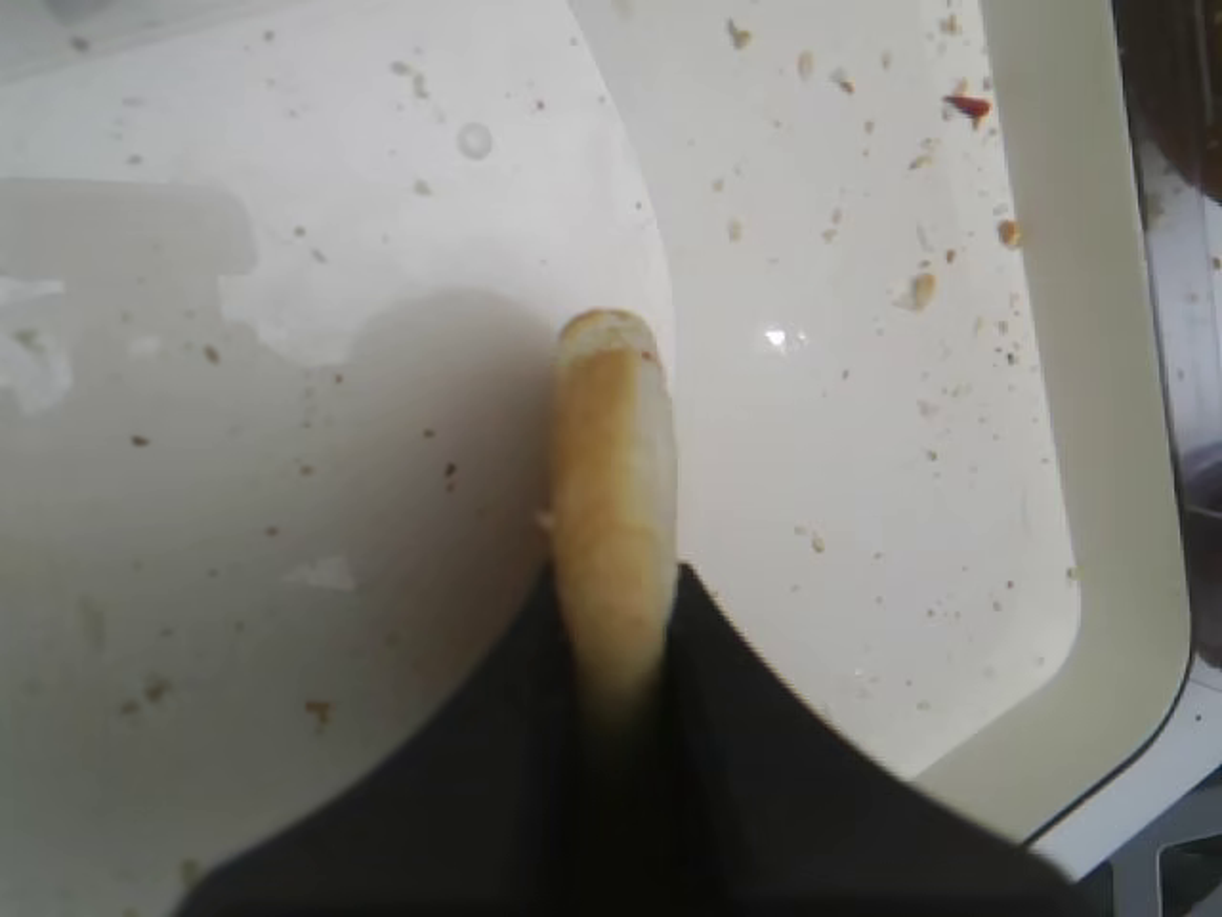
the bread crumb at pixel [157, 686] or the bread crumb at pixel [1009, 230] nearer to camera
The bread crumb at pixel [157, 686] is the nearer one.
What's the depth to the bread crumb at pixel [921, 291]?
Approximately 0.202m.
